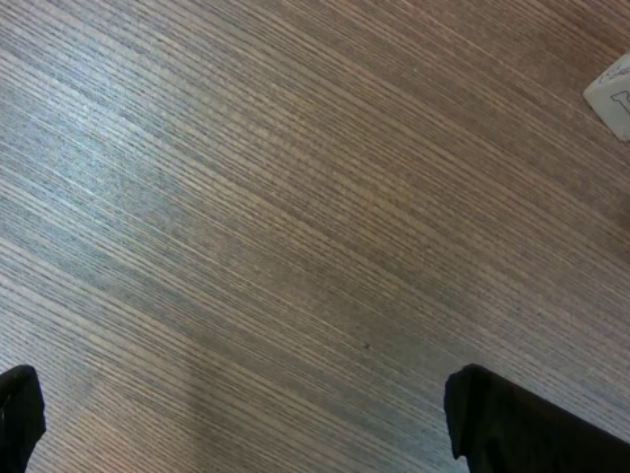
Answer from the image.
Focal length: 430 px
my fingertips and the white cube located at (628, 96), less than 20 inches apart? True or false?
true
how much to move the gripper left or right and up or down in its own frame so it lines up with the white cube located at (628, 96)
6.2 inches right, then 1.9 inches up
